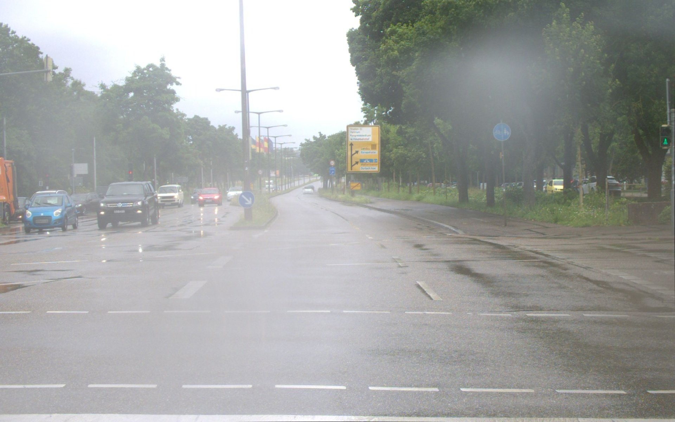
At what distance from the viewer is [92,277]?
1903cm

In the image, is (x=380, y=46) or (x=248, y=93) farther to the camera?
(x=380, y=46)

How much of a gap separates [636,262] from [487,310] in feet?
26.9

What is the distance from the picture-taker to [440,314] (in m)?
13.9

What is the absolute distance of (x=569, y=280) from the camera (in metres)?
18.0

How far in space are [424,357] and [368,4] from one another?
5953 centimetres

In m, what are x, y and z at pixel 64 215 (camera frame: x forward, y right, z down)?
(46.47, -10.46, 0.31)

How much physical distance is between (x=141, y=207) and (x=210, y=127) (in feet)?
22.1

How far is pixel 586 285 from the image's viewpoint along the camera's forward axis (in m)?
17.8

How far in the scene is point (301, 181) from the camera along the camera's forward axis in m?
41.9

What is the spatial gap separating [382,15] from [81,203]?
26337 mm

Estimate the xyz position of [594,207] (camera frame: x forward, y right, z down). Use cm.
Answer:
(4088, 880, 2)

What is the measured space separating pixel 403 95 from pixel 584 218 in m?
30.9

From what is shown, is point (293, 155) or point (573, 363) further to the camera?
point (293, 155)

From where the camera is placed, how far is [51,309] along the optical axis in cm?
1438

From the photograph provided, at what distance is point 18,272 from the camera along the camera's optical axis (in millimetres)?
20741

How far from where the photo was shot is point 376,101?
68.4 metres

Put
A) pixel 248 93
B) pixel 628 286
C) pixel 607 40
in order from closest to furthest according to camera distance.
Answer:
pixel 628 286 → pixel 248 93 → pixel 607 40

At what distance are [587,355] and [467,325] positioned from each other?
7.05ft

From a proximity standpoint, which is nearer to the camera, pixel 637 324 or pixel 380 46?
pixel 637 324

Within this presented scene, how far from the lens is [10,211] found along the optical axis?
53.2m

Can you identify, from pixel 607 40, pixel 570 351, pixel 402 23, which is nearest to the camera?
pixel 570 351

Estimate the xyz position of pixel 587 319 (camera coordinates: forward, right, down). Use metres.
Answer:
(13.82, 2.89, 1.29)
